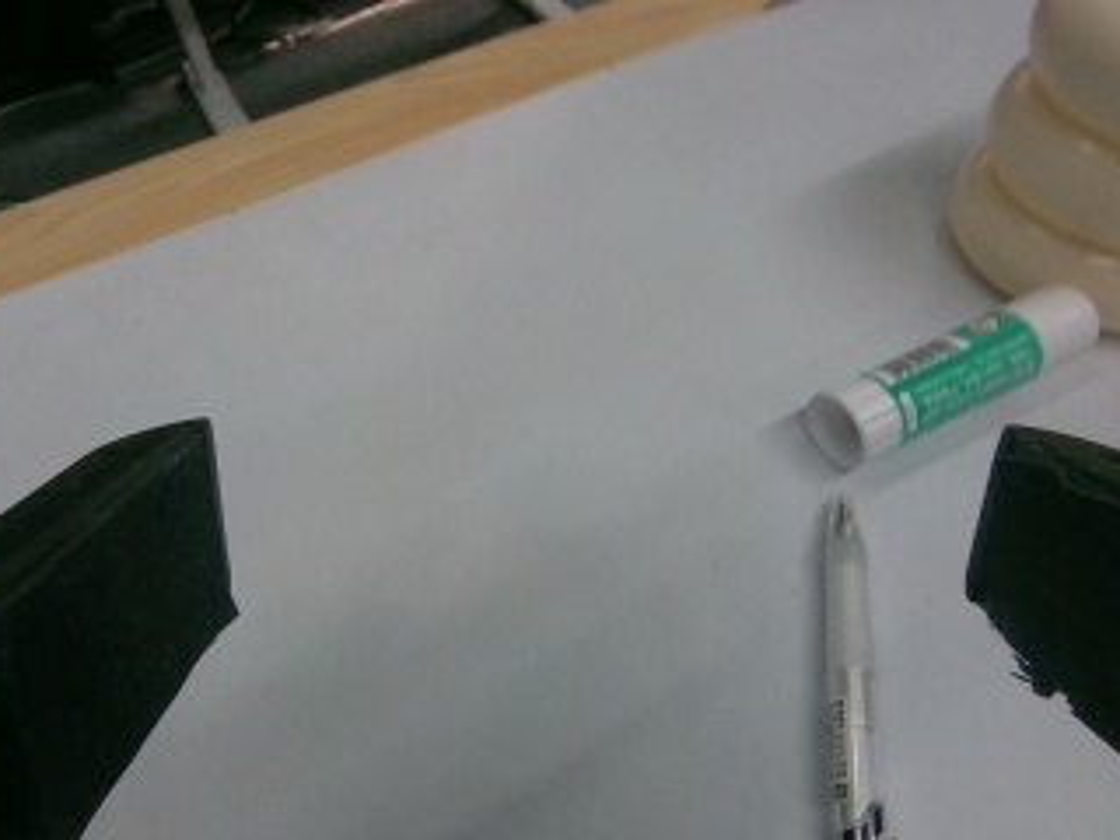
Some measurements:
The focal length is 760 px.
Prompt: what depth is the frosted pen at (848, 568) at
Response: roughly 20.7 cm

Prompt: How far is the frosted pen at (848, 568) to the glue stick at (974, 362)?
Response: roughly 7.9 cm

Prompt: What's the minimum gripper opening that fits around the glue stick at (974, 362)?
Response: roughly 2.2 cm

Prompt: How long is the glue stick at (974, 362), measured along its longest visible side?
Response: roughly 9.9 cm

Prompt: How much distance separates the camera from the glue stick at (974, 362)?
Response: roughly 23.0 cm

